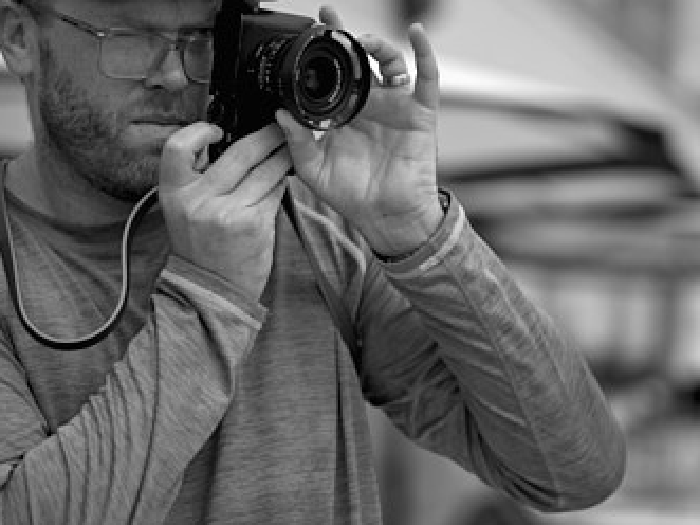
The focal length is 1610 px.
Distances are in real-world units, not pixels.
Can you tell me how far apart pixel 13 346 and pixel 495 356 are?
1.62 ft

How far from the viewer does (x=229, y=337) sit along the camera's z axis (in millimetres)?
1584

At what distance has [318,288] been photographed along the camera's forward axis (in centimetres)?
183

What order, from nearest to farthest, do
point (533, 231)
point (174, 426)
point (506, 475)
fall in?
point (174, 426) → point (506, 475) → point (533, 231)

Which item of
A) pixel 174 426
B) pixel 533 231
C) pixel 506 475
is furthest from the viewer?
pixel 533 231

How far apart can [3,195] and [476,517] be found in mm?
8966

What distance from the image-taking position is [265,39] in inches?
67.4

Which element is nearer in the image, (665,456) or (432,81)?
(432,81)

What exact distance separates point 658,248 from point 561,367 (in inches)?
495

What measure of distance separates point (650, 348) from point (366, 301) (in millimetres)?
27412

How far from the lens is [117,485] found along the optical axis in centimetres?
150

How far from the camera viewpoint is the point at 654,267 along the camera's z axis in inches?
599

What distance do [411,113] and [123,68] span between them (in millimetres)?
306

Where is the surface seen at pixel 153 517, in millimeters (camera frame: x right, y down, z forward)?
(-184, 238, 1523)

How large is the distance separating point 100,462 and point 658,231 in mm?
11762

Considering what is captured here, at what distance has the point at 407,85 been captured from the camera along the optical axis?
174 centimetres

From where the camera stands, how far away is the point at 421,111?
5.66 ft

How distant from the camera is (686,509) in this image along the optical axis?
448 inches

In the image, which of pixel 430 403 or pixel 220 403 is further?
pixel 430 403

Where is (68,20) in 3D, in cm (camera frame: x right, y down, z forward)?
(-30, -25, 170)

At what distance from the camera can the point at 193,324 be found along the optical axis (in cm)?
158

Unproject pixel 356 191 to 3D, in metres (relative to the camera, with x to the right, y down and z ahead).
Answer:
(0.01, -0.07, 1.70)

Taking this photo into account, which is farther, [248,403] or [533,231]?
[533,231]
